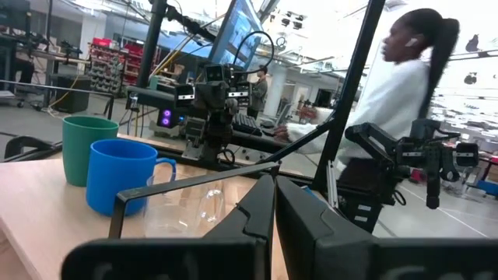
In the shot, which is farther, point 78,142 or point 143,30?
point 143,30

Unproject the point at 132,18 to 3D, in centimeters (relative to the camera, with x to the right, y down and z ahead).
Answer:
(-217.1, -228.5, 456.9)

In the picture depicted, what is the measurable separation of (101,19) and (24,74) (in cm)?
157.1

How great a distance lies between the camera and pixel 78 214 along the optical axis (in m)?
0.32

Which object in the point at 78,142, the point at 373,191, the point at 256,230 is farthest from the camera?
the point at 373,191

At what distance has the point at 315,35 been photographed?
492.2 centimetres

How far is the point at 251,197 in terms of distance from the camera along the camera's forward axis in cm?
8.2

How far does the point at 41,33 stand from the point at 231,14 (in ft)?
15.65

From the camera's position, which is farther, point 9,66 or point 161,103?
point 9,66

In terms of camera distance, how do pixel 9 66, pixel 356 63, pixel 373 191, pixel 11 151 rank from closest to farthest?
pixel 11 151 < pixel 356 63 < pixel 373 191 < pixel 9 66

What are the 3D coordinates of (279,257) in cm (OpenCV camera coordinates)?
(4.1, 16.3, 35.8)

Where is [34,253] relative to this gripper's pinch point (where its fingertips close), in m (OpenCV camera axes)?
(-0.224, 0.090, 0.137)

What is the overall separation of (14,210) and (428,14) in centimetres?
136.4

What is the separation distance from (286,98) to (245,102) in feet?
14.99

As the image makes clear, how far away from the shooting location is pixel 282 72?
5098 millimetres

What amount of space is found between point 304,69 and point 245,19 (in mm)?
4135

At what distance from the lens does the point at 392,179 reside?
2.853 feet

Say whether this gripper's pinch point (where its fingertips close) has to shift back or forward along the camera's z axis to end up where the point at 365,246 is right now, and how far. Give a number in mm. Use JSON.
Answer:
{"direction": "back", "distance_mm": 72}

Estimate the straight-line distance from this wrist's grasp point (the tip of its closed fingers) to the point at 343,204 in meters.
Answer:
0.91

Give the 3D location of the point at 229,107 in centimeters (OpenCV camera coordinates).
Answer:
(-5.7, -9.4, 67.1)

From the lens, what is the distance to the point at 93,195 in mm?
334

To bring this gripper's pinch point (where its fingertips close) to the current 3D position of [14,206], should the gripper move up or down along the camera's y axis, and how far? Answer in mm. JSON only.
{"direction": "down", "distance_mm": 58}

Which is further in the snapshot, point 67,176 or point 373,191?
point 373,191

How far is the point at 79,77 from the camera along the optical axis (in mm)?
4483

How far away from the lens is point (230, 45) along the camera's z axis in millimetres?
1142

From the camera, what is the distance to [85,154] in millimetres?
380

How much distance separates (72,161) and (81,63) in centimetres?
521.2
